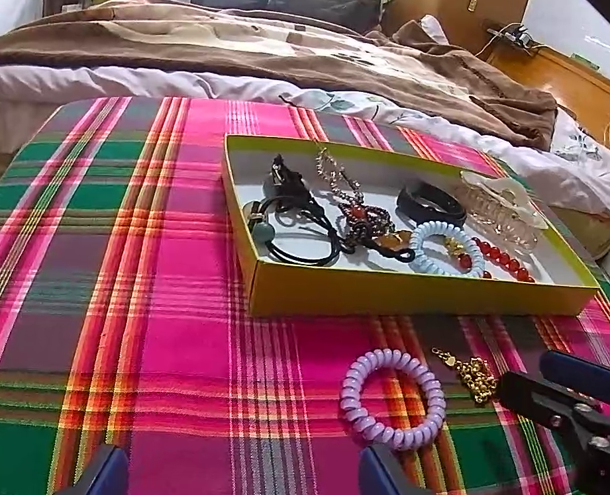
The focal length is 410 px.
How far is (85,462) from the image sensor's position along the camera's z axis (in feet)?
0.385

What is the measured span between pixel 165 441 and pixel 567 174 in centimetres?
113.2

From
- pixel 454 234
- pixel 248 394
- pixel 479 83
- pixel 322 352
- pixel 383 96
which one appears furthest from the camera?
pixel 479 83

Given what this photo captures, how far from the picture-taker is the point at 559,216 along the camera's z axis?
942 mm

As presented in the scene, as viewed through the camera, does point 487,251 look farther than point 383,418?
Yes

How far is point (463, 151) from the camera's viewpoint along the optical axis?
525 millimetres

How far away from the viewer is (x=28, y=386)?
134 millimetres

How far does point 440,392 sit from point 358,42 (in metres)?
1.941

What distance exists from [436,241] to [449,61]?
68.11 inches

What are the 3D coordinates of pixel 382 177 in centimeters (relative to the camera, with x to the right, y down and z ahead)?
(6.6, -6.1, 34.0)

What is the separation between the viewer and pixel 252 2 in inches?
92.51

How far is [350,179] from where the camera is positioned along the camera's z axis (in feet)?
1.096

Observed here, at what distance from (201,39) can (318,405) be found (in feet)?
3.413

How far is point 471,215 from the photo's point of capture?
1.139 ft

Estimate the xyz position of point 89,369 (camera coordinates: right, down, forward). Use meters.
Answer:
(-0.092, 0.049, 0.150)

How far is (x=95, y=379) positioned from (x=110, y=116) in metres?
0.316

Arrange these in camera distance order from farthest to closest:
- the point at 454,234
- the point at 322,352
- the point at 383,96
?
the point at 383,96 > the point at 454,234 > the point at 322,352

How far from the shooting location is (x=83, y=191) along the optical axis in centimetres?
25.3

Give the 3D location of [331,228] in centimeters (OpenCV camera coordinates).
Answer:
(1.7, -1.2, 25.9)

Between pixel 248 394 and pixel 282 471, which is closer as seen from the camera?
pixel 282 471

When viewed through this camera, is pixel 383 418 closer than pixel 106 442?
No

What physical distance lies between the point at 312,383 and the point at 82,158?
0.256 meters

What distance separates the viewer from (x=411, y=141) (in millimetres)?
484
